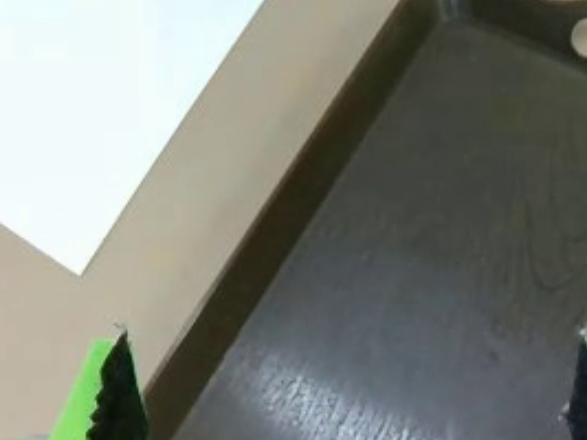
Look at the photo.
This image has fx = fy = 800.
Identify whichever of the point at 269,377 and the point at 304,80 lies farther from the camera. the point at 304,80
Identify whichever of the point at 192,113 and the point at 286,361 lies farther from the camera. the point at 192,113
Give me the range from the camera to the point at 436,194. Give it in inches. A rough figure will do. 17 inches
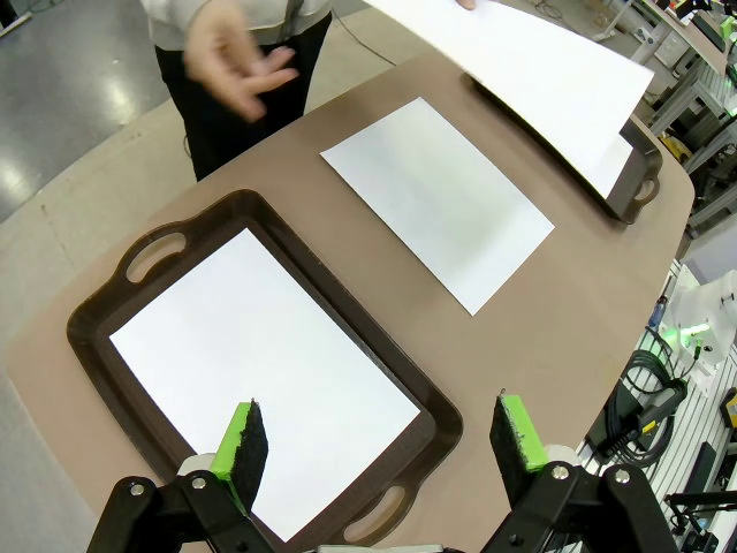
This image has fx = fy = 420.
Identify whichever of the point at 624,281 and the point at 43,219 lies farther from the camera. the point at 43,219
Identify whichever of the point at 583,318 and the point at 303,415 lies farther from the camera. the point at 583,318
Give me the range from the camera to the point at 218,478. Give it in inches. A rough figure will do. 4 inches
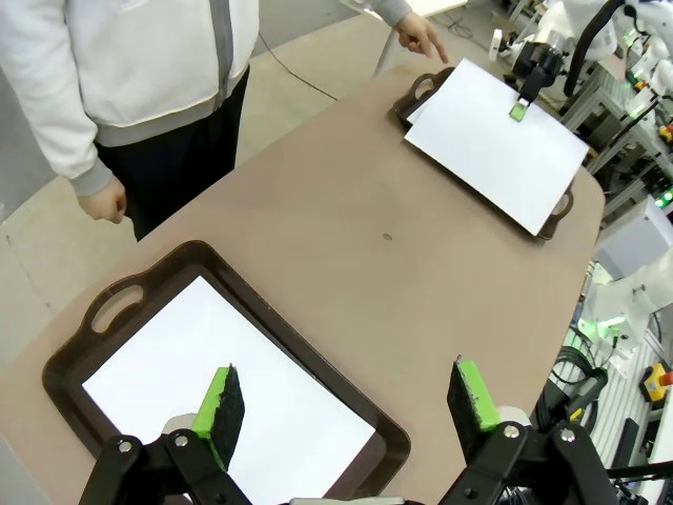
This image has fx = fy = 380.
Identify whichever of the point at 345,296 and the point at 466,33 lies farther from the camera. the point at 466,33
Identify whichever of the point at 146,155 and the point at 115,405 lies farther from the camera. the point at 146,155
Give me the range from the camera to the point at 123,263. Give it in inches. A rough figure will do. 18 inches
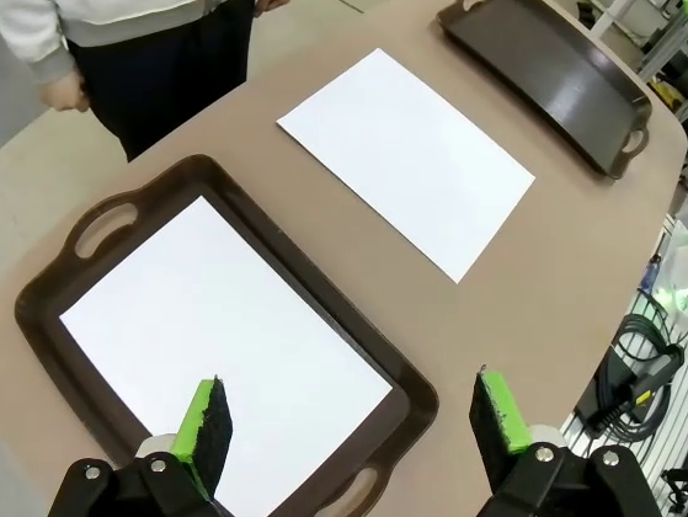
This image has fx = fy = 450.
Identify whichever of the point at 15,232 and the point at 470,139 lies farther from the camera. the point at 15,232
Identify whichever of the point at 508,505 and the point at 431,425 lies farther from the camera. the point at 431,425
Give me the range from the camera to the point at 425,422. Give it in inches. A rough figure will do. 17 inches
